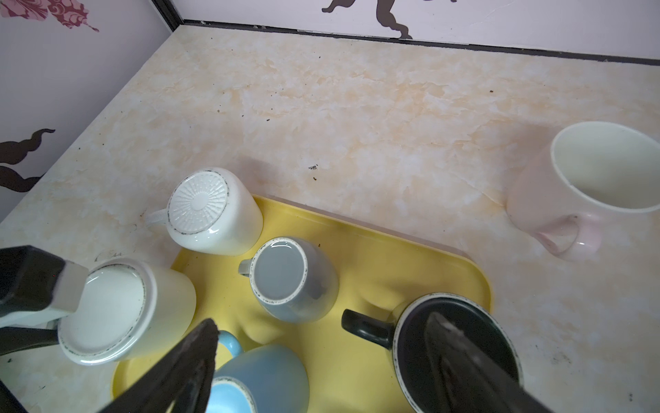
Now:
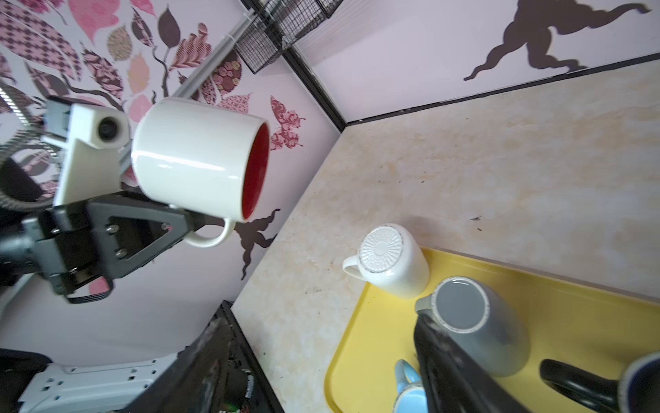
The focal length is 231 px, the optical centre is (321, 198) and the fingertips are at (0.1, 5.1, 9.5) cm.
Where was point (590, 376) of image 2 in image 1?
[376, 323]
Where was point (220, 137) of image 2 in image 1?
out of view
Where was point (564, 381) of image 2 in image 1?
[357, 330]
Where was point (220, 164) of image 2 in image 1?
out of view
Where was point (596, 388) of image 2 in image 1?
[378, 332]
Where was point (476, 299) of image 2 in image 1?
[296, 263]
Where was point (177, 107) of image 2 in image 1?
out of view
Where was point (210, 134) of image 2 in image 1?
out of view
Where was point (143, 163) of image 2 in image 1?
out of view
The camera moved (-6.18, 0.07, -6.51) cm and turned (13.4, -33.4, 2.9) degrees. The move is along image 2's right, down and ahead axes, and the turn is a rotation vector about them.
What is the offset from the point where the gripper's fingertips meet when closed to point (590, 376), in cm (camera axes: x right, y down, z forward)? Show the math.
Match in image 1: (376, 323)
Lens distortion: small
Without the rotation = (376, 323) rotated by (-13.4, 33.4, -2.9) degrees = (629, 491)
Parallax in y = 491 − 376 = 115 px
Pixels from centre = 491 − 198 = 293 px
Depth = (focal length × move down − pixels from centre × move ahead) ÷ parallax = (231 × 0.07 − 293 × (-6.51)) ÷ 115 = (16.17 − (-1907.43)) ÷ 115 = 1923.6 ÷ 115 = 16.7 cm
Right of the camera ≈ 19.4 cm
Down from the camera ≈ 12.0 cm
From the fingertips = (right, down, depth) − fingertips = (19.4, 12.0, 16.7) − (0.1, 5.1, 9.5) = (19.3, 6.9, 7.2) cm
Between the fingers? no
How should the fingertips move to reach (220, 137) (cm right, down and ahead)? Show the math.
Match in image 1: out of view, so can't triangulate
Depth by eye ≈ 16.9 cm
Right of the camera ≈ -7.4 cm
Down from the camera ≈ -4.2 cm
From the fingertips = (right, down, depth) − fingertips = (-7.4, -4.2, 16.9) − (0.1, 5.1, 9.5) = (-7.5, -9.3, 7.4) cm
Between the fingers? no
